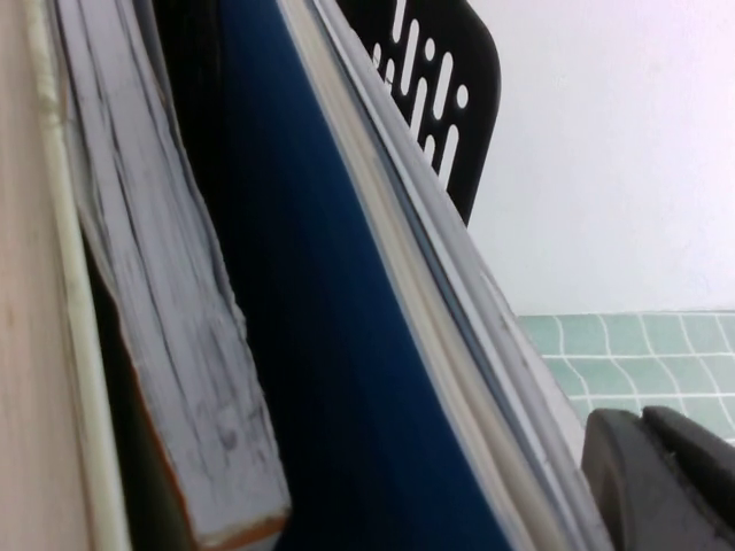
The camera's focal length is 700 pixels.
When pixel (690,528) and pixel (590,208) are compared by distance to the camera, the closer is pixel (690,528).
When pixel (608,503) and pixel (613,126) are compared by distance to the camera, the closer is pixel (608,503).
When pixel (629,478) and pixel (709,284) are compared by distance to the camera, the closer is pixel (629,478).
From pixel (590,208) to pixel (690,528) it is 483mm.
